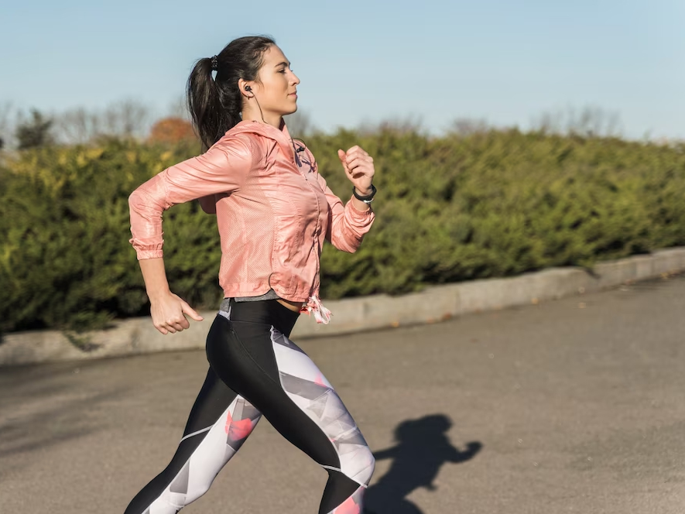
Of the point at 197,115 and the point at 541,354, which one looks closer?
the point at 197,115

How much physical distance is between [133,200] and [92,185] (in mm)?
6229

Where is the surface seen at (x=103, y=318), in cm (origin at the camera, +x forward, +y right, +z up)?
(768, -196, -50)

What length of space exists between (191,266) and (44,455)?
10.8ft

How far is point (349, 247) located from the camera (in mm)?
3486

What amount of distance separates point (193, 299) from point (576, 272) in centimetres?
480

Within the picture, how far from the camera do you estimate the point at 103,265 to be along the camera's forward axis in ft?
26.6

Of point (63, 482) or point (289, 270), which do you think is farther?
point (63, 482)

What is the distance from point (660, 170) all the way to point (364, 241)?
7.23 metres

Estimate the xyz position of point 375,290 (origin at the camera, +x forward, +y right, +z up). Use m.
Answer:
(9.49, 0.34, -0.34)

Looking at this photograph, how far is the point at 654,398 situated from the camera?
20.8ft

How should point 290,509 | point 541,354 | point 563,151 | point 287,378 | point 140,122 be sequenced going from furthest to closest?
1. point 140,122
2. point 563,151
3. point 541,354
4. point 290,509
5. point 287,378

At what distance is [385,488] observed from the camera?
15.2 ft

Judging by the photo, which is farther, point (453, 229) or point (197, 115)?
point (453, 229)

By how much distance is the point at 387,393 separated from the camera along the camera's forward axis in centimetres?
660

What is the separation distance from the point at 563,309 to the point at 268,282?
7510 mm

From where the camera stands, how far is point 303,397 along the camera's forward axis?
2.88 meters

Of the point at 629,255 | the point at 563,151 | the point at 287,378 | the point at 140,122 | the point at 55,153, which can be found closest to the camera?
the point at 287,378

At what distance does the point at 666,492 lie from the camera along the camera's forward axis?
14.6 feet

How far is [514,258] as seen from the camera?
10.6 metres

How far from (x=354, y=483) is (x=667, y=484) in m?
2.30

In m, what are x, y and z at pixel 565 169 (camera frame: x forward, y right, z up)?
(13.80, 3.28, 1.29)

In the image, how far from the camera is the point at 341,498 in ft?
9.50
